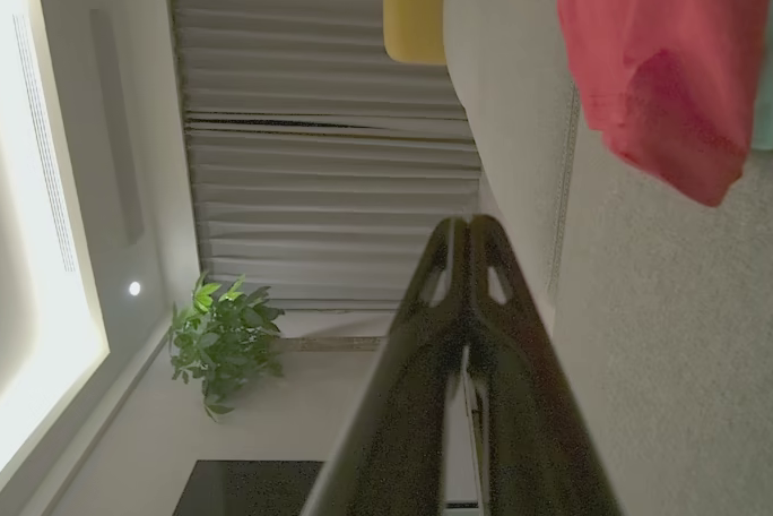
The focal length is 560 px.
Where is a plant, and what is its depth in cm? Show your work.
Location: (223, 333)
Edges: (174, 371), (268, 305)
Size in pixels = sqrt((268 - 174)^2 + (371 - 305)^2) = 115 px
True size ≈ 67.7 cm
Distance from the camera = focal length * true size / size in pixels = 560 * 67.7 / 115 = 329.7 cm
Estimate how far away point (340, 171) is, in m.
3.939
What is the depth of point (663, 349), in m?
0.240
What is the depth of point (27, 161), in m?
2.789
